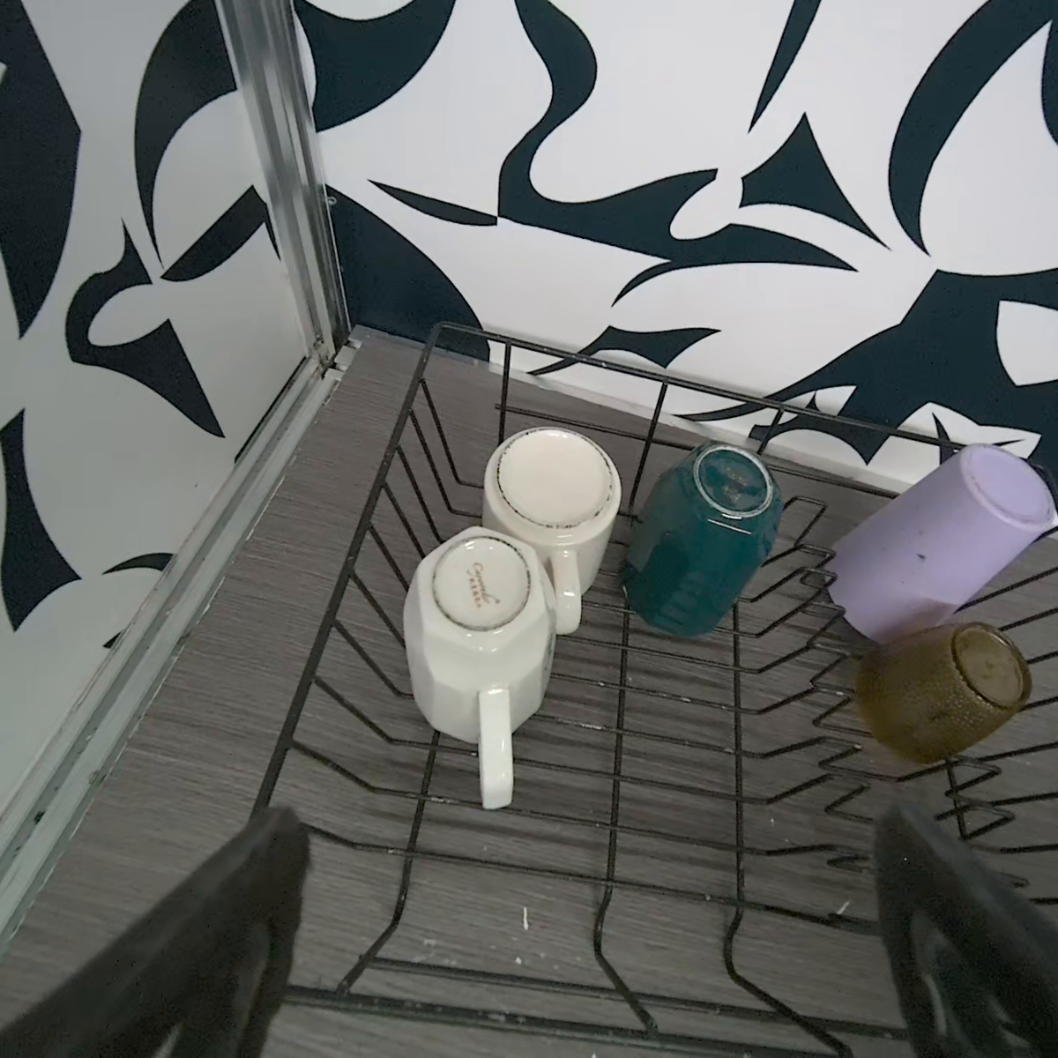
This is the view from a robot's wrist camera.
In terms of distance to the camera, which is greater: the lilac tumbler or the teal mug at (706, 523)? the lilac tumbler
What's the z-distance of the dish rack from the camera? 32.9cm
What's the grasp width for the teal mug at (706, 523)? 7.4cm
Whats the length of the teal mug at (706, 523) 12.6cm
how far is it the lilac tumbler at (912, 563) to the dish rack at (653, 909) 25.1cm
